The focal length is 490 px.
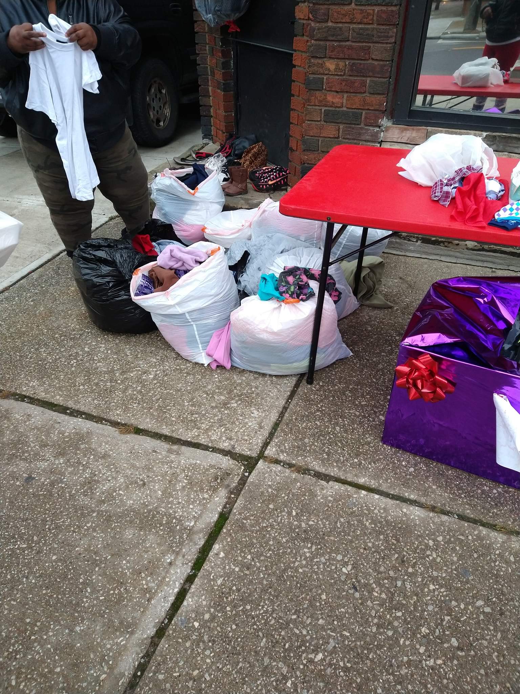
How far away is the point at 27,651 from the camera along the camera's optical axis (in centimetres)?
145

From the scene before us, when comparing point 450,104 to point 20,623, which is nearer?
point 20,623

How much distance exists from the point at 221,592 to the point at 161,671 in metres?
0.28

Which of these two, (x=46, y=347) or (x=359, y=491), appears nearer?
(x=359, y=491)

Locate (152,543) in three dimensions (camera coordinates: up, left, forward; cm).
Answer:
(-70, 38, 173)

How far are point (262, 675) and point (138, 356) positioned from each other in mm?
1660

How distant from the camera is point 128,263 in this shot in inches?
106

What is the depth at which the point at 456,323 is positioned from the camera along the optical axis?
1855 mm

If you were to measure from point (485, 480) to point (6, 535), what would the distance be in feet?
6.01

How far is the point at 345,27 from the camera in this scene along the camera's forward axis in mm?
2947

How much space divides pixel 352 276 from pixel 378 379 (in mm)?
817

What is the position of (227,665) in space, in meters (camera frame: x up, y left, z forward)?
(-0.92, 0.09, 1.41)

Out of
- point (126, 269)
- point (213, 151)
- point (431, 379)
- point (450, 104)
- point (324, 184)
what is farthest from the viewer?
point (213, 151)

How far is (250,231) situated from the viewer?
3.15 meters

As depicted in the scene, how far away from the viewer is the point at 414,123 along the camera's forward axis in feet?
10.3

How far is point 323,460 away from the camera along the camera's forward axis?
2.01 meters

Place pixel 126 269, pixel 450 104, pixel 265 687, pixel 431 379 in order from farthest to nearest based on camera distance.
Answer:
pixel 450 104
pixel 126 269
pixel 431 379
pixel 265 687

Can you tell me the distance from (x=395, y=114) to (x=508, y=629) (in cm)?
292

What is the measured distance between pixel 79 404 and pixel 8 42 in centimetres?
175

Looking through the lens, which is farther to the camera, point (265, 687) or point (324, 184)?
point (324, 184)

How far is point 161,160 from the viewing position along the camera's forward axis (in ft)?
17.0

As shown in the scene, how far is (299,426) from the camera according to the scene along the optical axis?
7.11 feet

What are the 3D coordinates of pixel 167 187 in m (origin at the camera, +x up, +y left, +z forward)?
(1.10, 0.64, 3.35)
